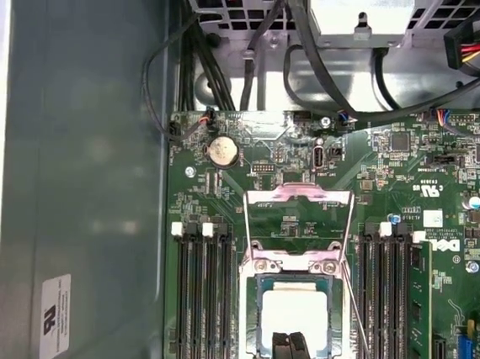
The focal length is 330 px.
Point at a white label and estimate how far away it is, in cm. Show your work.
Location: (56, 319)
Edges: (53, 358), (57, 276)
Size in the image = √((57 − 53)² + (358 − 276)²) = 82 px
Physical size ≈ 3.0 cm
Distance from the camera = focal length × physical size / size in the image = 330 × 3.0 / 82 = 12.1 cm
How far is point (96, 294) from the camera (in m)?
0.15
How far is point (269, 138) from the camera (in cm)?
23.5
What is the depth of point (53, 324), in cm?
12.3
